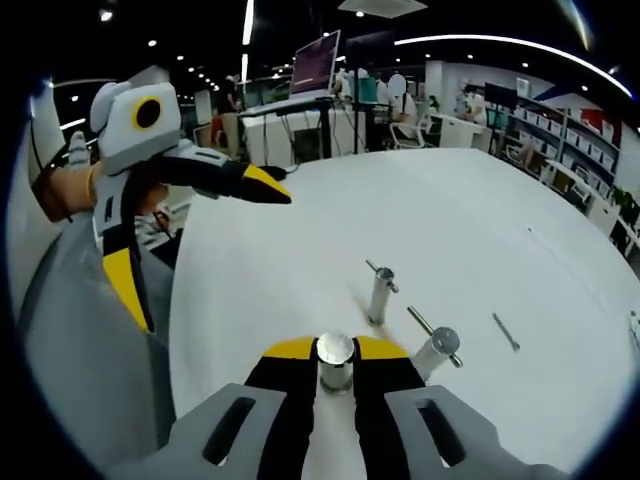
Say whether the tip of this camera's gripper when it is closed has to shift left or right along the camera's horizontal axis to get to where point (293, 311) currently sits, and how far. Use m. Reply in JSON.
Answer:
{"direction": "left", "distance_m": 0.039}

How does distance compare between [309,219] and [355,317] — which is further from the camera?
[309,219]

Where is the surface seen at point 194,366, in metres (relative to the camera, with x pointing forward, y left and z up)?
(0.139, 0.123, -0.110)

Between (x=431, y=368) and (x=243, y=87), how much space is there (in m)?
5.425

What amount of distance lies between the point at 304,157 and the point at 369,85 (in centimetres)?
100.9

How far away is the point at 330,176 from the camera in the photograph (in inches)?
17.50

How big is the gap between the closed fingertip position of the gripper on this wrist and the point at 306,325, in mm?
61

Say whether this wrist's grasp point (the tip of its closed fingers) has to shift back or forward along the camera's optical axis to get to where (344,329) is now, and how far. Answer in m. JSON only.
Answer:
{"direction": "forward", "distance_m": 0.050}

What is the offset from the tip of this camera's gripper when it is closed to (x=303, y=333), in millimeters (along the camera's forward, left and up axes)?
(48, 28, -16)

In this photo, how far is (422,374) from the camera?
11.8 cm

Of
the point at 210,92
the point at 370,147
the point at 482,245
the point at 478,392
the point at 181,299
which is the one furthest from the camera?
the point at 210,92

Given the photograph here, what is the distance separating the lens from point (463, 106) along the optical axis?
3.239 metres

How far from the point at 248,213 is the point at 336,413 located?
315mm

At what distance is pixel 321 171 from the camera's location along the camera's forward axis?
18.52 inches

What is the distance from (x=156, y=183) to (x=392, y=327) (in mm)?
256

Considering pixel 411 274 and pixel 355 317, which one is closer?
pixel 355 317

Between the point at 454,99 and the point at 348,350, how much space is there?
18.378ft

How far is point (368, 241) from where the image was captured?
0.268 metres

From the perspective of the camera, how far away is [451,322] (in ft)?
0.555

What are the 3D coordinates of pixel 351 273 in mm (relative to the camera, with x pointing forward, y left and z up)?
(227, -23, -31)

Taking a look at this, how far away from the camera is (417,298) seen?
195mm

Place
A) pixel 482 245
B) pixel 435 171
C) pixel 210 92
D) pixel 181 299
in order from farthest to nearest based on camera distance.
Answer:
pixel 210 92 → pixel 435 171 → pixel 482 245 → pixel 181 299

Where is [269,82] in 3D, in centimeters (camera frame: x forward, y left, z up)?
(366.1, 139.6, 371.3)

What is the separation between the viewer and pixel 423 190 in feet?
1.260

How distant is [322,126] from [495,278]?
2.592 ft

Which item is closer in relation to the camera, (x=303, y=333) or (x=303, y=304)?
(x=303, y=333)

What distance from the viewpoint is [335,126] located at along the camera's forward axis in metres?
1.801
